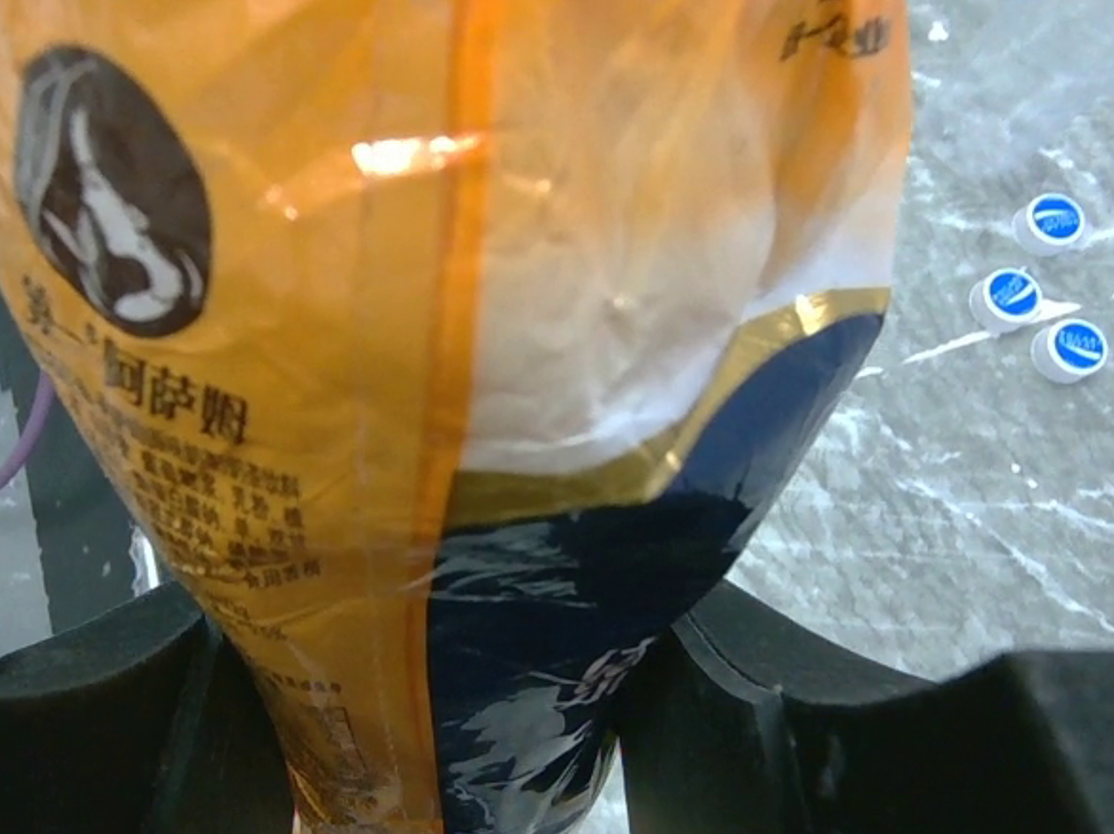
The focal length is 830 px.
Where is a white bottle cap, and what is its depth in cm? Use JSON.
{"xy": [1069, 346], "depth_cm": 41.4}
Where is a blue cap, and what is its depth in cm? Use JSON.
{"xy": [1052, 213], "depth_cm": 43.3}
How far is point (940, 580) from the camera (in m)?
0.401
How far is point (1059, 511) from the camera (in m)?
0.408
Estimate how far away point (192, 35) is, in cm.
5.0
